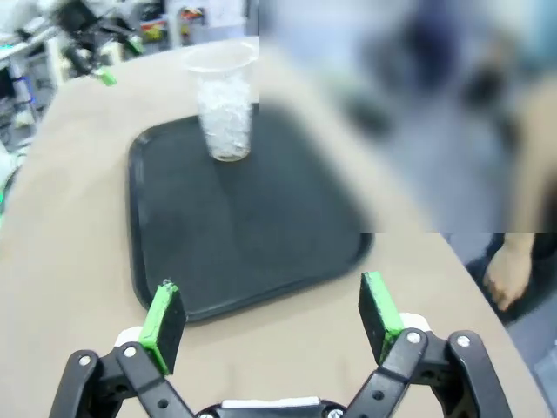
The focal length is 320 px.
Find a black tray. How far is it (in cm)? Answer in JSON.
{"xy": [258, 228], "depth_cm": 35.9}
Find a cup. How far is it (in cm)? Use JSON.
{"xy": [221, 77], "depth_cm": 34.0}
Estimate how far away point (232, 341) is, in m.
0.267
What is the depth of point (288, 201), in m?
0.390
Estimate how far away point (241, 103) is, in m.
0.382
